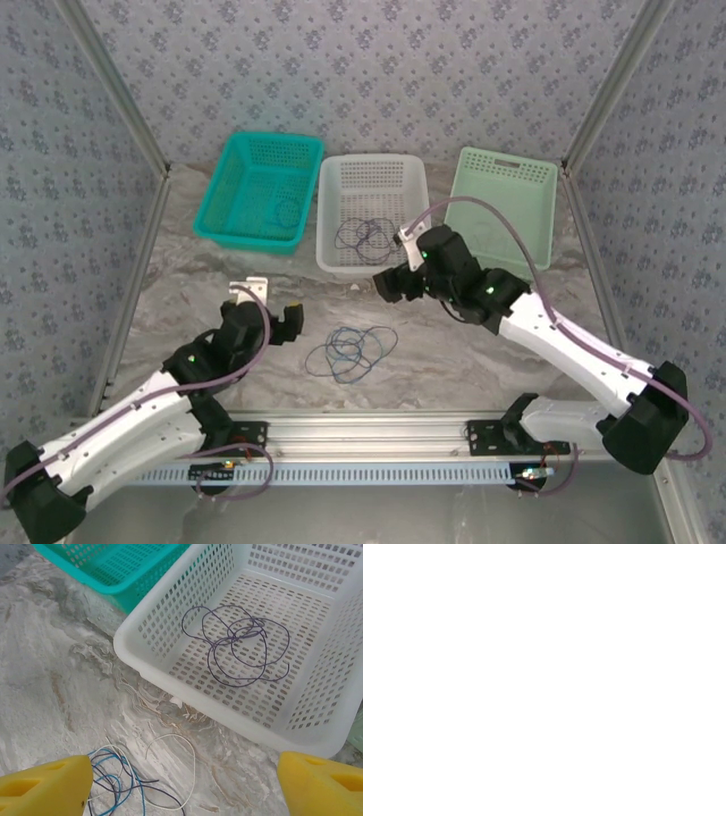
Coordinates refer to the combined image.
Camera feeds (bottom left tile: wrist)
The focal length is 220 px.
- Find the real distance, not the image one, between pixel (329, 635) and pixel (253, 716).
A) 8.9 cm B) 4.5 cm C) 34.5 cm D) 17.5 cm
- D
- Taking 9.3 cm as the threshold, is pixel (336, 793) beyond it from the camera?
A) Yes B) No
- B
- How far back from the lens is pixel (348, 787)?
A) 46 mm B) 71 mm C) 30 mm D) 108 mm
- B
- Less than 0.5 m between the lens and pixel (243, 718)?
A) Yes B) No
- A
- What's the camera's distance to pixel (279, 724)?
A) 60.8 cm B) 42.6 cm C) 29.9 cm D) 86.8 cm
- C
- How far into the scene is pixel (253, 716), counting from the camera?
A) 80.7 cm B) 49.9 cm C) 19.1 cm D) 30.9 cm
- D
